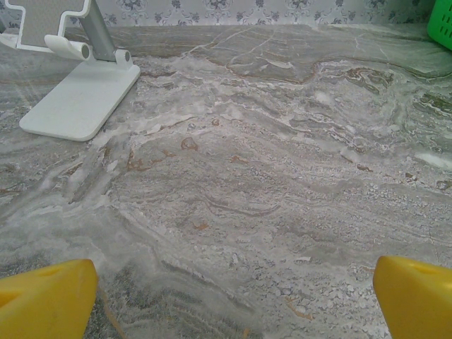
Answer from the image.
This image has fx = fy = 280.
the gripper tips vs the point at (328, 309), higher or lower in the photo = higher
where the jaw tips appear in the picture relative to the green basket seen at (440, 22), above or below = below
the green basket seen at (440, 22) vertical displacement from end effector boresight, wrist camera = up 3.5 inches
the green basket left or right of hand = right
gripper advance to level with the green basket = 12.3 inches
